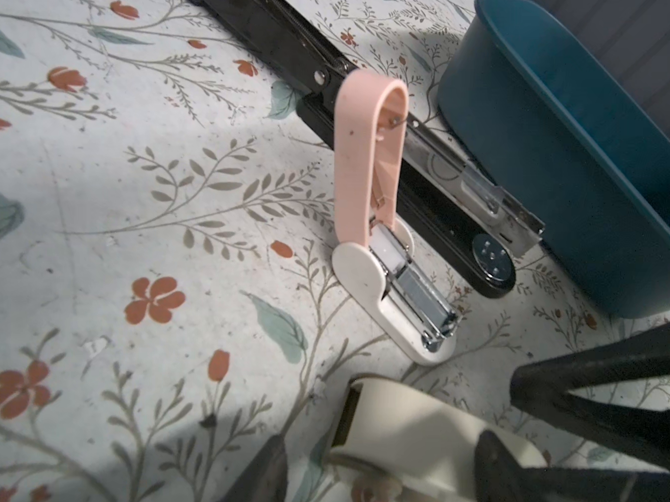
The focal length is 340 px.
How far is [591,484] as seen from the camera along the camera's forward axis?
0.237ft

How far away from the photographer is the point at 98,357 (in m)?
0.108

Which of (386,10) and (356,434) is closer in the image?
(356,434)

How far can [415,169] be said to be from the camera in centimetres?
17.7

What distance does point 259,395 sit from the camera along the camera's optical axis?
117 mm

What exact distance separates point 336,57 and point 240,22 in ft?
0.172

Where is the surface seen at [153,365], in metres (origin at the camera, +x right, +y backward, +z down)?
(-0.055, -0.111, 0.033)

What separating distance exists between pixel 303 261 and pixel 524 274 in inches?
5.70

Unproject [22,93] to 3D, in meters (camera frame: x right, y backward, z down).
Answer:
(-0.111, -0.139, -0.053)

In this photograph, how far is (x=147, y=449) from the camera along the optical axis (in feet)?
0.331

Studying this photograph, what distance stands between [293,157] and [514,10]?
8.91 inches

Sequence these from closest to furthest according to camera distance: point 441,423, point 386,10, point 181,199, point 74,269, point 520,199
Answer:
point 441,423, point 74,269, point 181,199, point 520,199, point 386,10

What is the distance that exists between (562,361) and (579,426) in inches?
1.05

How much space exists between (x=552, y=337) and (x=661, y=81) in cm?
56.4

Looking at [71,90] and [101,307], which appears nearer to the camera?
[101,307]

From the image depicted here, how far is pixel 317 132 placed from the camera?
7.41 inches

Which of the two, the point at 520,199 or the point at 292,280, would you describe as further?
the point at 520,199

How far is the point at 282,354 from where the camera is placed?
0.414ft

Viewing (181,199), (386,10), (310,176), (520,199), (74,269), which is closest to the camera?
(74,269)

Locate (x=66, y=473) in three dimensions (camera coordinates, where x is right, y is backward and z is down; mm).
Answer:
(-67, -94, 53)

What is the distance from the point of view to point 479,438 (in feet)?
0.276

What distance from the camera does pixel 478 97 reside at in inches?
8.52

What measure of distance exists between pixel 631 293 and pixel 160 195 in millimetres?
267
